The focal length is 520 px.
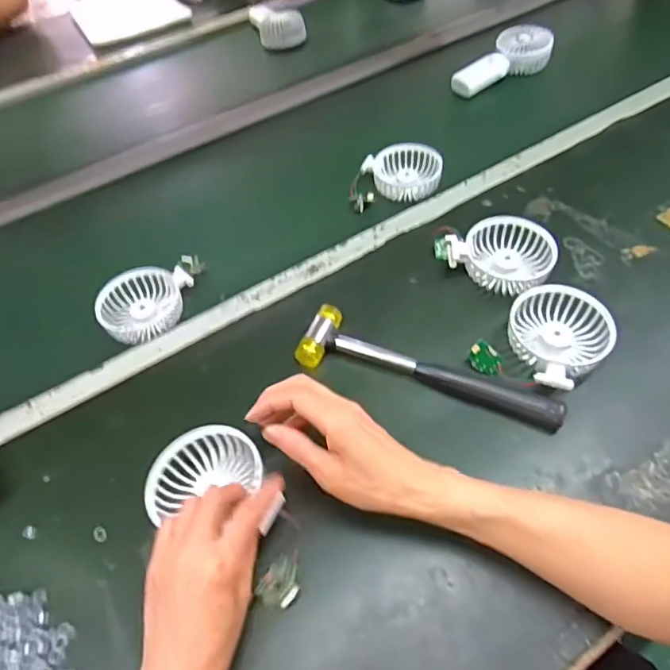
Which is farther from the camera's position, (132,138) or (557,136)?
(132,138)

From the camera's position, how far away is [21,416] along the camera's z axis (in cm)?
49.6

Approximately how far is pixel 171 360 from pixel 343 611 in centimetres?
28.5

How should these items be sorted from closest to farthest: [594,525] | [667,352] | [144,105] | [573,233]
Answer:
1. [594,525]
2. [667,352]
3. [573,233]
4. [144,105]

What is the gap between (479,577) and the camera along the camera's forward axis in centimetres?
38.1

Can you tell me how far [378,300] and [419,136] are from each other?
17.48 inches

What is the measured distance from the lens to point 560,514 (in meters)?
0.350

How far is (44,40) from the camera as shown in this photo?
121.9 centimetres

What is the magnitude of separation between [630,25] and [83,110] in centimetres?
129.5

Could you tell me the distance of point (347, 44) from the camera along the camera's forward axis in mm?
1238

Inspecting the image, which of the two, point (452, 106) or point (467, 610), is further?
point (452, 106)

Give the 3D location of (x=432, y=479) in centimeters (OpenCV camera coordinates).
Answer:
(6.8, 10.1, 36.3)

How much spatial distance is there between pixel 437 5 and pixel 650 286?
1.044m

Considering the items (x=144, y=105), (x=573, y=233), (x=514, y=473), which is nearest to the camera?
(x=514, y=473)

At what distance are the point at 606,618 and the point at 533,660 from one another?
0.056 meters

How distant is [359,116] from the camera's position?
33.93 inches

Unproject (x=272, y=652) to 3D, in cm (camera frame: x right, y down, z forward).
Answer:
(-4.2, 21.6, 35.1)

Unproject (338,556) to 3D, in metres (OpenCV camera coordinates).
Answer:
(0.003, 0.164, 0.382)

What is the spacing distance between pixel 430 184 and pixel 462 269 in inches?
7.25

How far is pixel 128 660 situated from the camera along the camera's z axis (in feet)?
1.178

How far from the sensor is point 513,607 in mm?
369

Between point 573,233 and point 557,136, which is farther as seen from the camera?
point 557,136

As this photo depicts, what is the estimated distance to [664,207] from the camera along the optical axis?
0.589 meters
